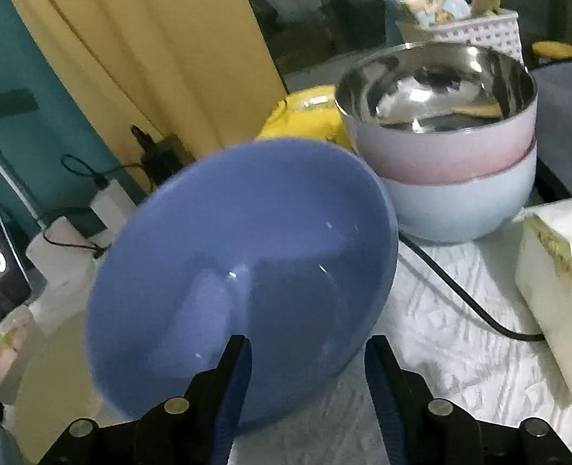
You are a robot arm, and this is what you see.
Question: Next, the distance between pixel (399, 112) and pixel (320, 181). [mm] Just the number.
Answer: 69

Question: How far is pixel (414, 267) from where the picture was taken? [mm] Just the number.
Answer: 196

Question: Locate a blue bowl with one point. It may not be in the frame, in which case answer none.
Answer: (231, 254)

